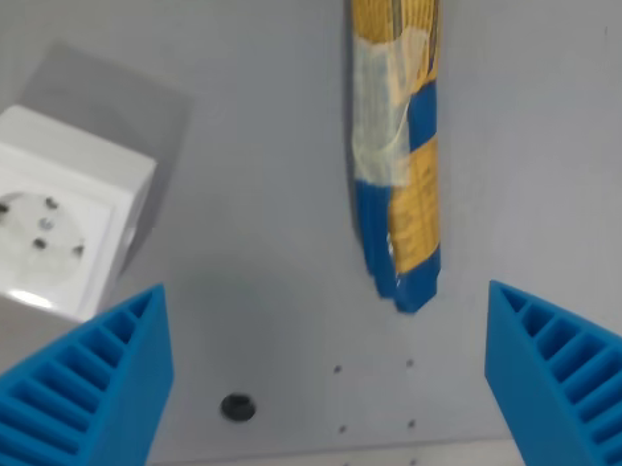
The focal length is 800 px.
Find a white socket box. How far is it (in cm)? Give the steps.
Pixel: (52, 199)
Opposite edges: (17, 300), (74, 127)
Size in pixels = sqrt((74 - 17)**2 + (300 - 127)**2) = 182 px
Physical size ~ 7.7 cm
Depth = focal length * physical size / size in pixels = 800 * 7.7 / 182 = 33.8 cm
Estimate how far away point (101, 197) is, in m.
0.310
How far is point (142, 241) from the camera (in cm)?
36.9
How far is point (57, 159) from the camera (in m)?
0.313
